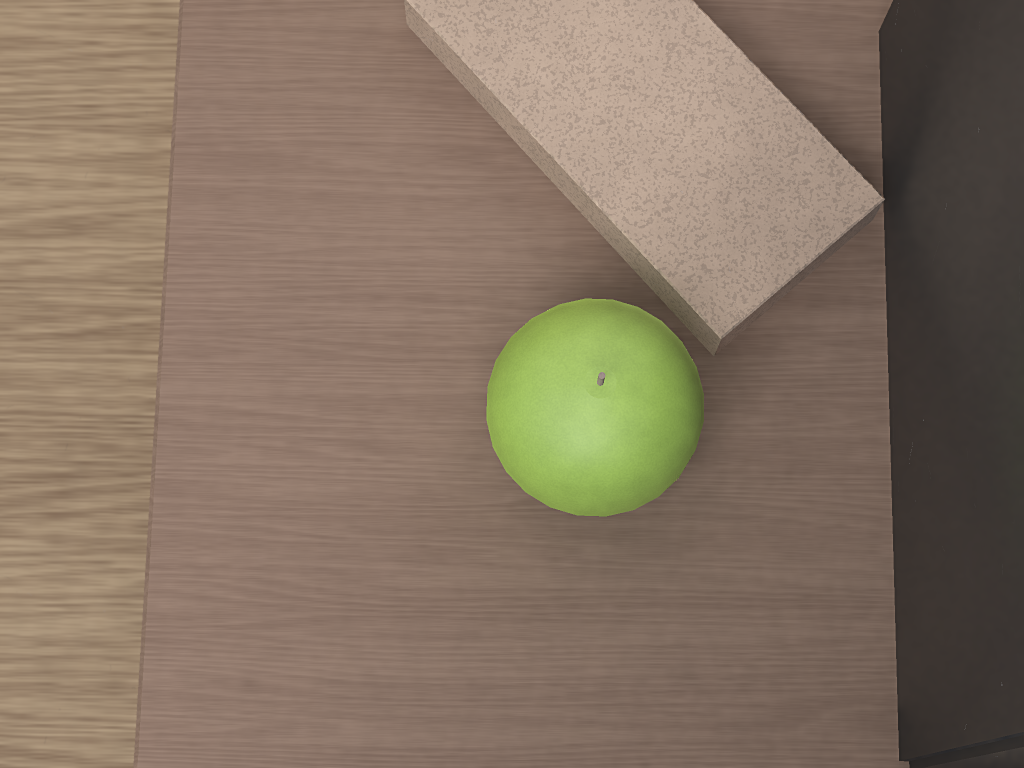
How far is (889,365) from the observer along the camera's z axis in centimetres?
75.6

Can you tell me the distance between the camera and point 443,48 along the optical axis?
0.77 m

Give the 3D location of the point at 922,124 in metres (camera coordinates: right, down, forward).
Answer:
(0.156, -0.099, 0.706)

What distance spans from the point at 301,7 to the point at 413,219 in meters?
0.11

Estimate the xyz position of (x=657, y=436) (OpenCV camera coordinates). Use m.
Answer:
(0.053, 0.019, 0.680)

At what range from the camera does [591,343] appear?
2.237ft

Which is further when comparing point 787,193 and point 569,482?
point 787,193

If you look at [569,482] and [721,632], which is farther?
[721,632]

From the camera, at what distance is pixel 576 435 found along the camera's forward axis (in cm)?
67.5

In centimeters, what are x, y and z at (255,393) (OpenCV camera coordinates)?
(-10.4, 0.4, 75.3)

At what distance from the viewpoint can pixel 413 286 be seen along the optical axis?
0.77m

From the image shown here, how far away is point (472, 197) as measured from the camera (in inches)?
30.52

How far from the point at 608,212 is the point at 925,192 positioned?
0.13 meters

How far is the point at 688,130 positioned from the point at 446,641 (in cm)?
22.8

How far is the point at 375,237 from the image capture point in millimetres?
770

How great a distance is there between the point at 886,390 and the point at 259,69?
0.970 feet

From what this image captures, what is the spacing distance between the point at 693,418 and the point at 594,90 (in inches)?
5.97

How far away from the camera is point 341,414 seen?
29.59 inches

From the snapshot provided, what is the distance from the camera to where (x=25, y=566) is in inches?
53.02

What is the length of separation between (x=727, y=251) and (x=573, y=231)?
69 mm
